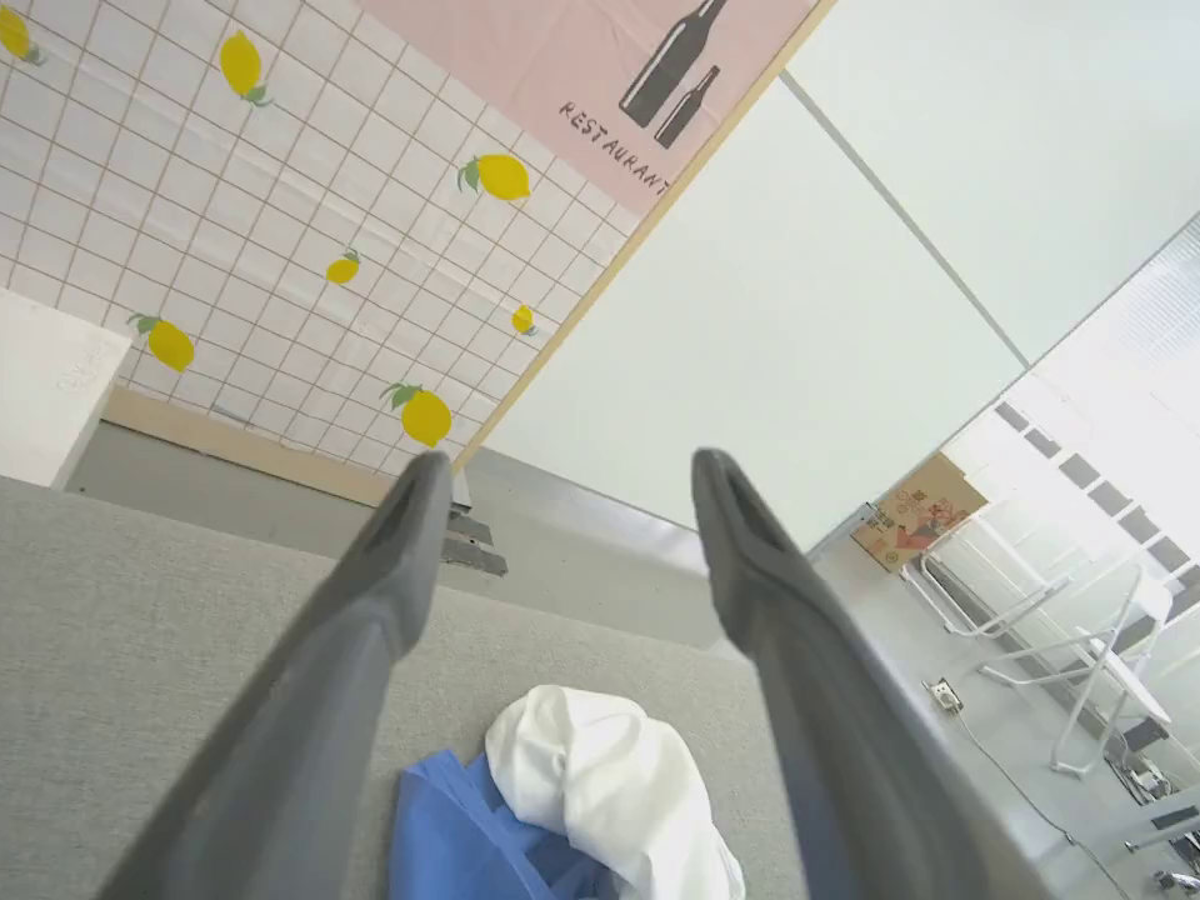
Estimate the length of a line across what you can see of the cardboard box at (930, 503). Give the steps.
Real size ≈ 47.6 cm
Edge pixels: (870, 553), (963, 476)
Apparent size = √((963 − 870)² + (553 − 476)²) = 121 px
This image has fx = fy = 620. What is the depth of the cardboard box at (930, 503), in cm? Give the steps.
Distance = focal length × real size ÷ apparent size = 620 × 47.6 ÷ 121 = 243.9 cm
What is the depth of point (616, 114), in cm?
67.3
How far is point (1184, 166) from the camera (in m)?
1.102
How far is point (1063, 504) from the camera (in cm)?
262.8
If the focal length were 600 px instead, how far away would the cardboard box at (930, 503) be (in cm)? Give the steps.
Distance = focal length × real size ÷ apparent size = 600 × 47.6 ÷ 121 = 236.0 cm
